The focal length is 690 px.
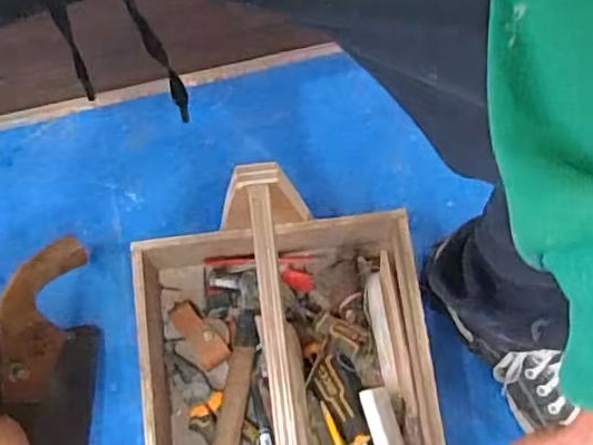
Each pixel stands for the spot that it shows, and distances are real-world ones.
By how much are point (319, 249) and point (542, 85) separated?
0.530 m

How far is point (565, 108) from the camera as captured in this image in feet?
0.692

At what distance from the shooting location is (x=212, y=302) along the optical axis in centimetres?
72.0

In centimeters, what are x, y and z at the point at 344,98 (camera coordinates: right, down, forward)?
(5.5, -14.0, 79.8)

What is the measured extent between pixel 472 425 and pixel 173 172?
41.8 cm

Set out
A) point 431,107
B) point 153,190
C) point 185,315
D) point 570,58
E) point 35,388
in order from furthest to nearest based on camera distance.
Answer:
point 153,190
point 185,315
point 35,388
point 431,107
point 570,58

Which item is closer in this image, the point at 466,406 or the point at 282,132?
the point at 466,406

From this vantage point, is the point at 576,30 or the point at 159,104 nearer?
the point at 576,30

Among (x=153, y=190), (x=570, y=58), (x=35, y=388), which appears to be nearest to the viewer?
(x=570, y=58)

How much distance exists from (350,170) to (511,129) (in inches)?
21.89

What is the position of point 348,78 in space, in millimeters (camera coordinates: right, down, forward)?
(59, -164, 802)

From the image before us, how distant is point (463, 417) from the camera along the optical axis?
68.4 cm

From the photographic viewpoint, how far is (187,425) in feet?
2.211

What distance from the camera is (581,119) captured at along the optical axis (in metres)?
0.206

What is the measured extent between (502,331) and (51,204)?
509 mm

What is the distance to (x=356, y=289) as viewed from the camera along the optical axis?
27.46 inches

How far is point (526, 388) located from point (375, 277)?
180 mm

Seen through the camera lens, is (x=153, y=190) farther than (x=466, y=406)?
Yes

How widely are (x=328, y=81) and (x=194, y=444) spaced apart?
426mm

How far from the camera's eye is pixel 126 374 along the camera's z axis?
0.705 meters

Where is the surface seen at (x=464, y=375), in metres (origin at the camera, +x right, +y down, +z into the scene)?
(0.172, 0.157, 0.697)

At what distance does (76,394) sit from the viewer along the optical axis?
660mm

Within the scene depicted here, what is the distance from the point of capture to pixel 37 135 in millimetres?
790
